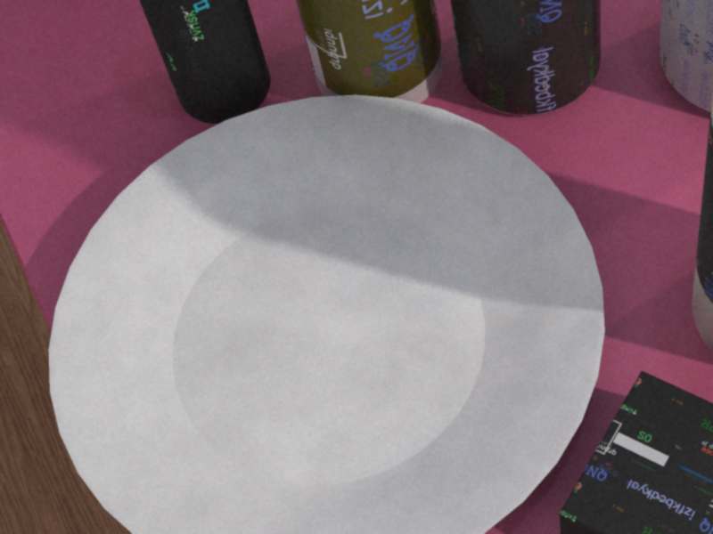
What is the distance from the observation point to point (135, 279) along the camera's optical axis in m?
0.744

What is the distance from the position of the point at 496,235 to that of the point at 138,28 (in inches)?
9.96

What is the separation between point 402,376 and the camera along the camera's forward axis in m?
0.705

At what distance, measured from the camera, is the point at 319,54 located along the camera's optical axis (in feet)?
2.500

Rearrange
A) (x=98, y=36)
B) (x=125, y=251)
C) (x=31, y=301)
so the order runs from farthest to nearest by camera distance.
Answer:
(x=31, y=301), (x=98, y=36), (x=125, y=251)

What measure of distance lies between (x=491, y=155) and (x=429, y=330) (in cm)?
9.5

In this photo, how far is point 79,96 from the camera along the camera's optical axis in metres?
0.826

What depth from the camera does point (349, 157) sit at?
0.765 metres

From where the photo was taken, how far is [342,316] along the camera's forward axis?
726mm

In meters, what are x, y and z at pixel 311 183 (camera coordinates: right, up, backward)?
(-0.023, 0.042, -0.765)

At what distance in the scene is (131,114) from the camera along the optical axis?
2.673 ft

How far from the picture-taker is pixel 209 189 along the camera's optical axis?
0.765 metres

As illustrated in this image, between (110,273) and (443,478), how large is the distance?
0.650ft

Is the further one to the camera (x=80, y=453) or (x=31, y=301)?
(x=31, y=301)

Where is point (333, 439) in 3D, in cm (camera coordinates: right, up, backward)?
(-1.0, -7.9, -69.3)

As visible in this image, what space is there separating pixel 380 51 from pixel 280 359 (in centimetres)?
16.0

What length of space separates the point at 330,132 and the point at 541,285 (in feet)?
0.461

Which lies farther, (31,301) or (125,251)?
(31,301)

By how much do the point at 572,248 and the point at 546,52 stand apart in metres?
0.098

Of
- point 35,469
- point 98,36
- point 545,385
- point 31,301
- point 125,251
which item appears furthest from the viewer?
point 31,301

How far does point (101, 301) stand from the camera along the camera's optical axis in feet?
2.413

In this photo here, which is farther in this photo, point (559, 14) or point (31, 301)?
point (31, 301)

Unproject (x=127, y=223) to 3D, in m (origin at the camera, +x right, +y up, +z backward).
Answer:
(-0.115, 0.022, -0.754)
